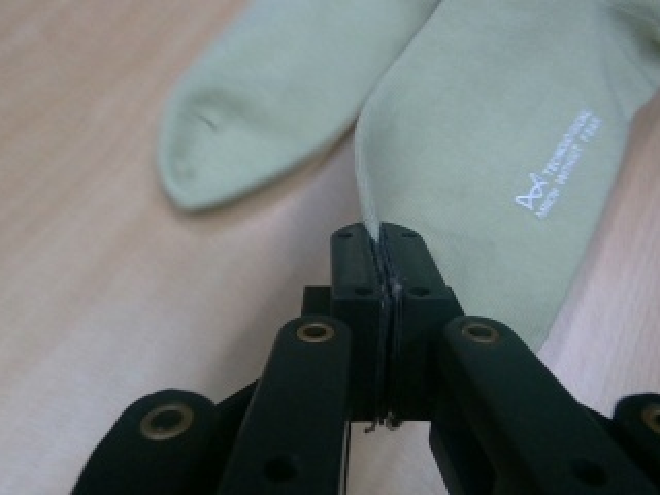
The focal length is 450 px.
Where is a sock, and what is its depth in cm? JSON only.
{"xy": [504, 102], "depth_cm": 16.0}
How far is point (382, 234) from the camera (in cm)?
11.2
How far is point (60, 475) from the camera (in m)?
0.132
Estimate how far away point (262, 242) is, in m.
0.164
